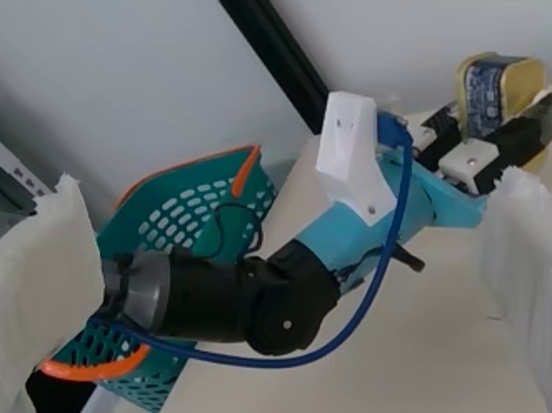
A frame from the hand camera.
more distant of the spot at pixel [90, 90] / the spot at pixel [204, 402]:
The spot at pixel [90, 90].
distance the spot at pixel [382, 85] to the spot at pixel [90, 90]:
580 mm.
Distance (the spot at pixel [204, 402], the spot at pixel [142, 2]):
600 mm.
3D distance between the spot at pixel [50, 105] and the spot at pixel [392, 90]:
735 mm.
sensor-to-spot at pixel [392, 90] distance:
915 mm.
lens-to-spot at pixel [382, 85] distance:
915 mm.
